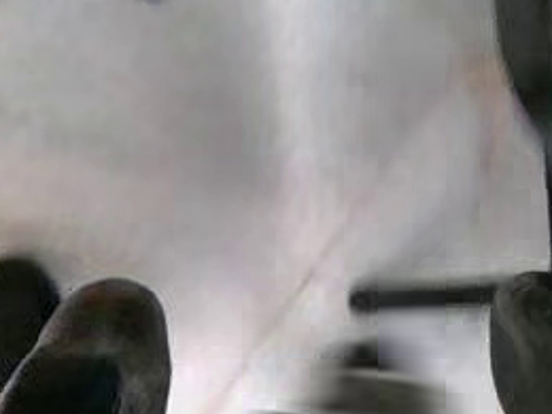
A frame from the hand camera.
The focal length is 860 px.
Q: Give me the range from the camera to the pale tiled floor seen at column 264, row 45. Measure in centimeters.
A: 66.4 centimeters
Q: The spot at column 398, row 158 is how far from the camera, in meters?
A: 0.656 meters
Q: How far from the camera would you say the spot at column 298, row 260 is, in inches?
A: 25.6 inches
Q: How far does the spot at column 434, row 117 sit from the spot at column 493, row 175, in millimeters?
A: 62 millimeters
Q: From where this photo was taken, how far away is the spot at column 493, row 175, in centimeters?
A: 65.4 centimeters
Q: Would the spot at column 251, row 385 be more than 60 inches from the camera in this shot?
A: nope
